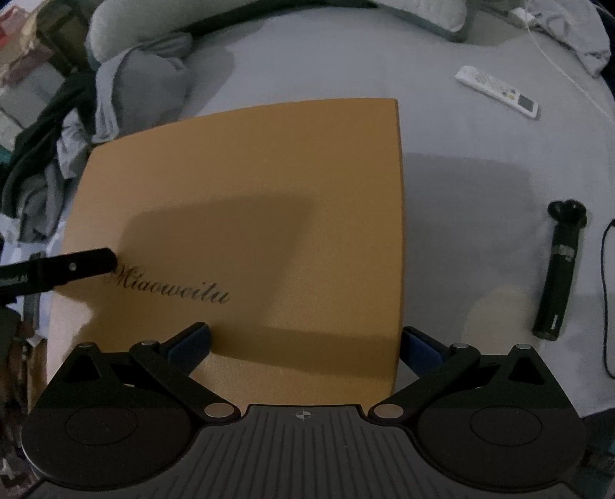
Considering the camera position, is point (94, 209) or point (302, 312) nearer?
point (302, 312)

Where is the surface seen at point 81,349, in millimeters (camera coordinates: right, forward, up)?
(-73, 70, -30)

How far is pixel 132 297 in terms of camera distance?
0.150 meters

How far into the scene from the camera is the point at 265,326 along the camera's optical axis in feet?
0.421

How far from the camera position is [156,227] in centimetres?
15.7

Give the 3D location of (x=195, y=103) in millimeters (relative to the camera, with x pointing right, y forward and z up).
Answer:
(-179, 399, 254)

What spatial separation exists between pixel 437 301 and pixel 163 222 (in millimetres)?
230

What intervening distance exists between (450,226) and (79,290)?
0.329m

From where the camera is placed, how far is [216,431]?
0.050 metres

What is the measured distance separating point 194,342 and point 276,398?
0.045 m

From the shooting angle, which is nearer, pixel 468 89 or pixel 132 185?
pixel 132 185

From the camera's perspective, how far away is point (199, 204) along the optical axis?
15.3cm

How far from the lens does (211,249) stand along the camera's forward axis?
0.474 ft

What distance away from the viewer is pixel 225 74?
1.337ft

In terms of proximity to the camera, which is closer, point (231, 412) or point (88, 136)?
point (231, 412)

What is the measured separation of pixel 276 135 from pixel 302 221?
2.19 inches

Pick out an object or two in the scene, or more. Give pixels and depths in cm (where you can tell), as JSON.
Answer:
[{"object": "black cylindrical handle", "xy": [559, 268]}, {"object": "white remote", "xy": [497, 90], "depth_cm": 27.9}]

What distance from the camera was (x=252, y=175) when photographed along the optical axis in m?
0.148
